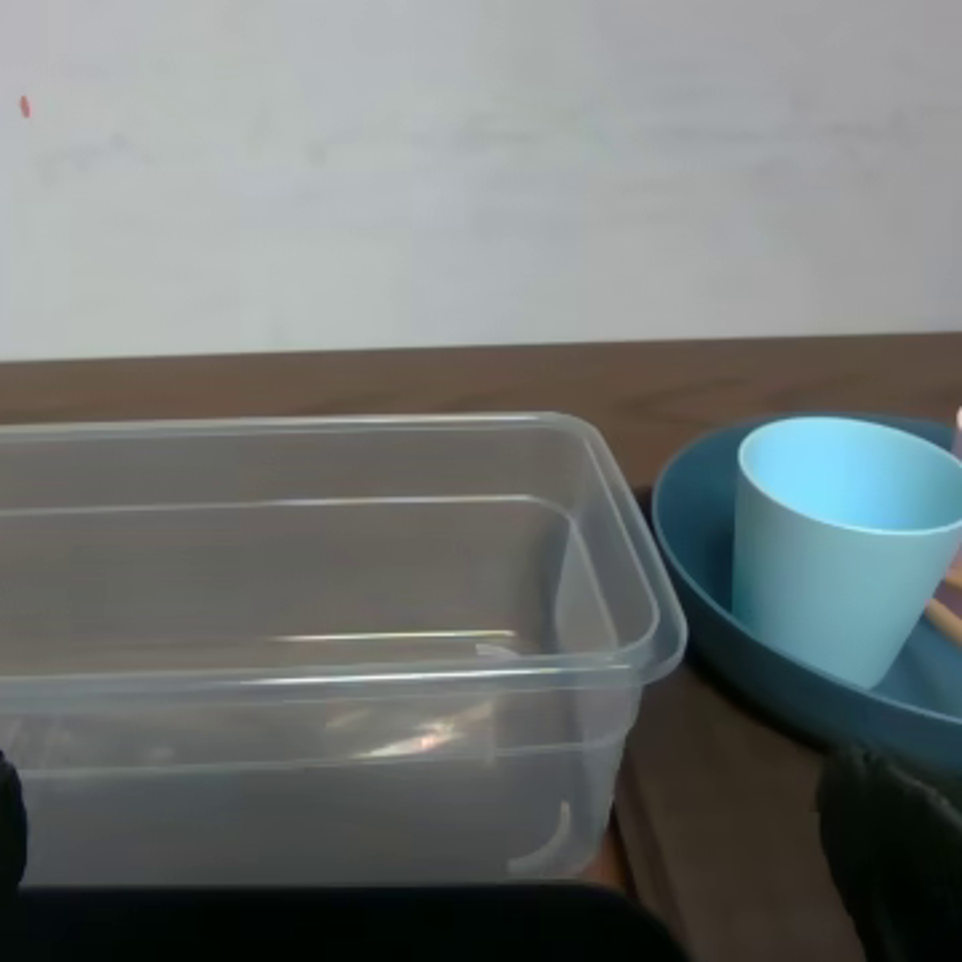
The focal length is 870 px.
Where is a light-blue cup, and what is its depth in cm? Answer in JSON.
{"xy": [859, 495], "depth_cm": 32.3}
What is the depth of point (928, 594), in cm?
28.8
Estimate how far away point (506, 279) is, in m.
0.587
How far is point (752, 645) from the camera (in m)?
0.285
